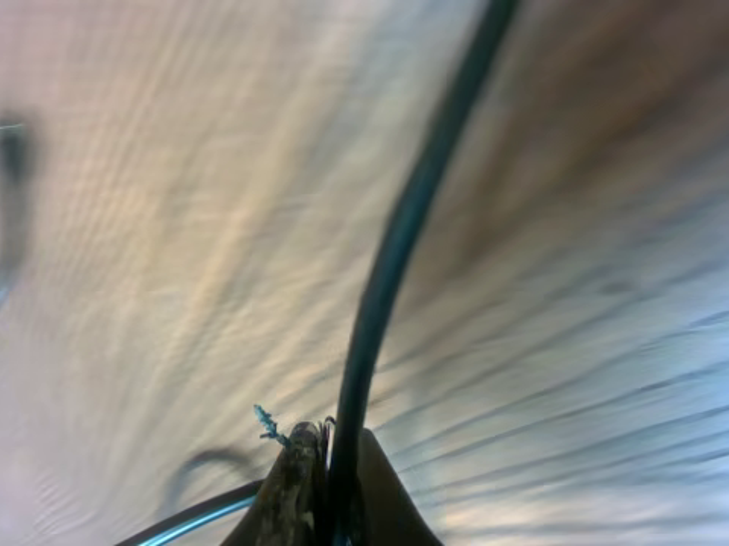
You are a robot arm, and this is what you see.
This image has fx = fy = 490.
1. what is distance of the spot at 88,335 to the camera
20.5 cm
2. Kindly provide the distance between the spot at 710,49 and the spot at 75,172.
16.2 cm
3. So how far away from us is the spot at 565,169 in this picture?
8.2 cm
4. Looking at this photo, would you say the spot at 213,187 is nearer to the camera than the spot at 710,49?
no
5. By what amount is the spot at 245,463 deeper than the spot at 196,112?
7.4 cm
